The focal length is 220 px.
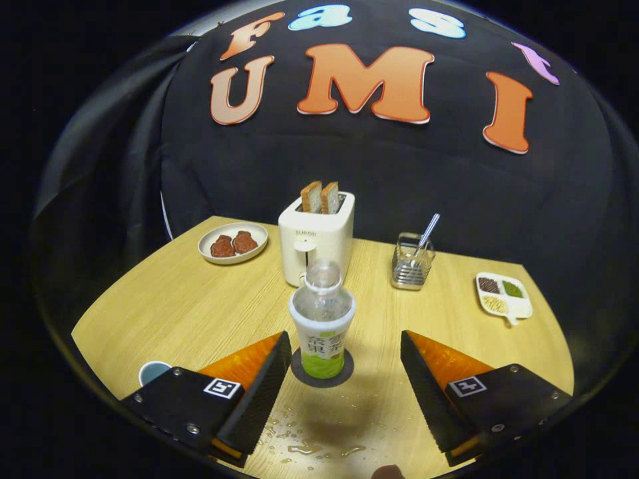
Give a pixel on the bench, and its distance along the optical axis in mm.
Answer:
[194,313], 359 mm

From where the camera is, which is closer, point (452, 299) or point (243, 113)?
point (452, 299)

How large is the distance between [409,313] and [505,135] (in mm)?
542

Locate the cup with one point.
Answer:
[154,371]

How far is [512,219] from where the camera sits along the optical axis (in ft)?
1.372

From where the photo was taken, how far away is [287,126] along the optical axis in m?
0.556

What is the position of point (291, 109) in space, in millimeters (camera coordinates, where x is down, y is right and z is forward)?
(-430, -94, 522)

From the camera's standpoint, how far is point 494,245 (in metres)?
0.478

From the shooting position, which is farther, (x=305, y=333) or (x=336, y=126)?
(x=336, y=126)

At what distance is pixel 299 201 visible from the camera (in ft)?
1.409

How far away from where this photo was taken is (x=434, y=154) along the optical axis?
441 mm

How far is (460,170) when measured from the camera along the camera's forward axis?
1.418 feet

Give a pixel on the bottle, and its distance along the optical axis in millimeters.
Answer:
(323, 319), 153 millimeters

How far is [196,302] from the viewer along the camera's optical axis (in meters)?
0.386

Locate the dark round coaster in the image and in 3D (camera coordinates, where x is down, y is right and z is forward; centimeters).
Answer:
(323, 382), at (21.7, -0.2, 23.1)

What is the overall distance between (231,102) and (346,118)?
1.452ft

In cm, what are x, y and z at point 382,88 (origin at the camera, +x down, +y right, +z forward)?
(-43.8, 13.8, 40.1)

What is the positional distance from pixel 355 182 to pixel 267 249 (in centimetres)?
31.0

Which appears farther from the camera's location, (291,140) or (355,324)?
(291,140)

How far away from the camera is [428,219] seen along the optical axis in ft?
1.746

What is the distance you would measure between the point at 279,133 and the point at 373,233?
1.473ft
